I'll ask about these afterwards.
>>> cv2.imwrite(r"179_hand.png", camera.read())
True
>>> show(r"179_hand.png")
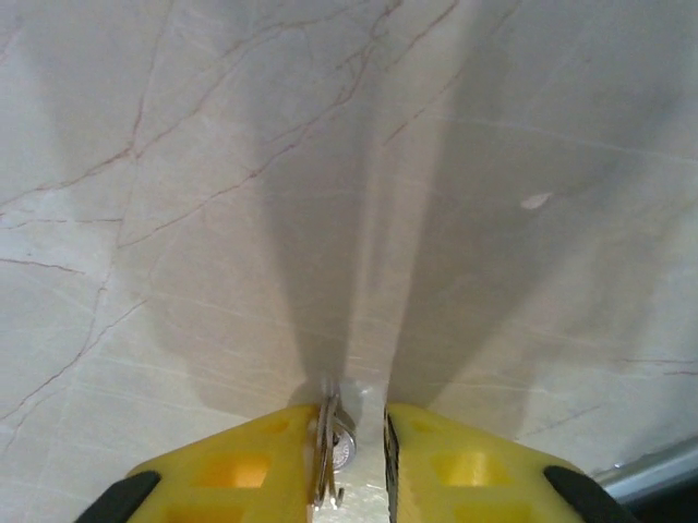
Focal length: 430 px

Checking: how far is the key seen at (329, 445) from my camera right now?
approx. 9.2 cm
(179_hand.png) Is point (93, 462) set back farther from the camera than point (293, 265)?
yes
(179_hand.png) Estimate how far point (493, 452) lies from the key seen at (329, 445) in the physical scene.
approx. 3.6 cm
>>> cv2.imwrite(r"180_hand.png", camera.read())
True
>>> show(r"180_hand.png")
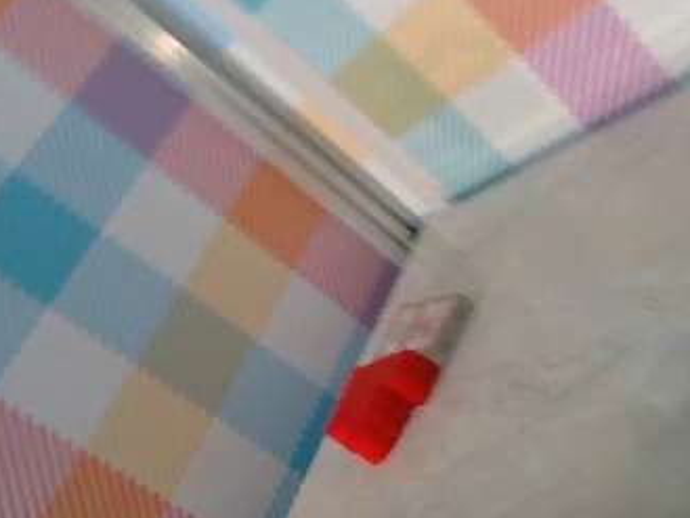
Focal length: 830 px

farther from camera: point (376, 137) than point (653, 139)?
yes
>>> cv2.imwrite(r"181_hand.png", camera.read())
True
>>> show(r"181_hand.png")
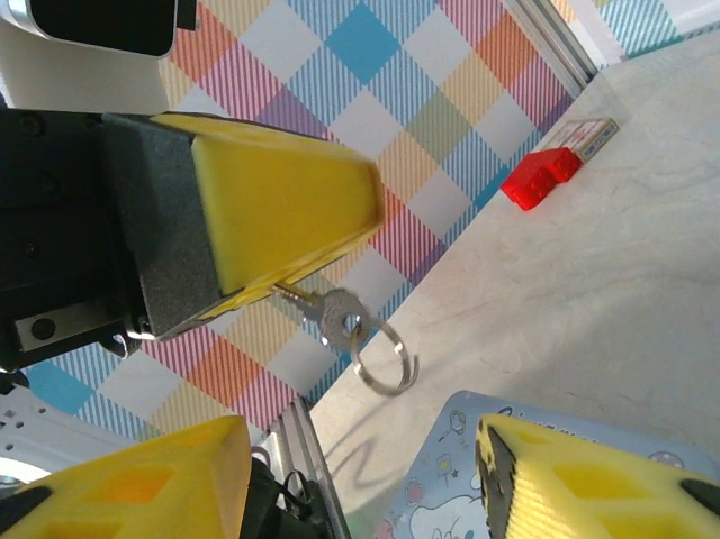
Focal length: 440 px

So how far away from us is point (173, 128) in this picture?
approx. 9.7 cm
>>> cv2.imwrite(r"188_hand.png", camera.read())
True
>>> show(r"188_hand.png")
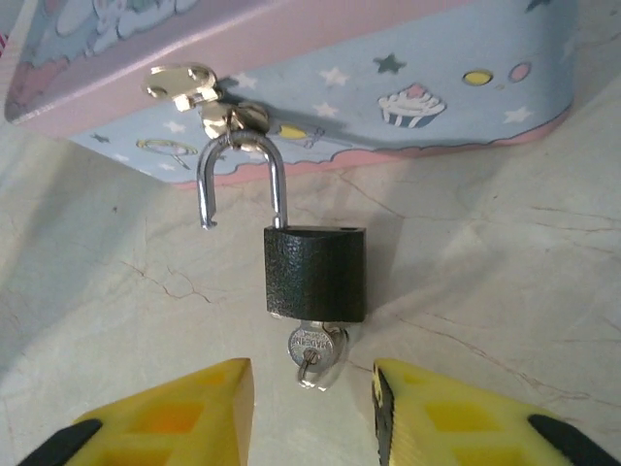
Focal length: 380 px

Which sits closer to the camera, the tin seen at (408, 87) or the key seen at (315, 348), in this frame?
the tin
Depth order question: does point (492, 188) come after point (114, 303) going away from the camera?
no
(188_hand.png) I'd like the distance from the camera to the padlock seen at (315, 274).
approx. 11.3 cm
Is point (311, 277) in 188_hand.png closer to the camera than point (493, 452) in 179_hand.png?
no
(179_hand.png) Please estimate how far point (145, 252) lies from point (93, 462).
approx. 6.6 cm
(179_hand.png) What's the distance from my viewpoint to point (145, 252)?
approx. 8.4 cm
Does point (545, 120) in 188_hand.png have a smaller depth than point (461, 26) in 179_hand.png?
no
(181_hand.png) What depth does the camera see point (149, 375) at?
approx. 66.7 cm
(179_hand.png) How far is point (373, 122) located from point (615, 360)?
approx. 6.4 cm
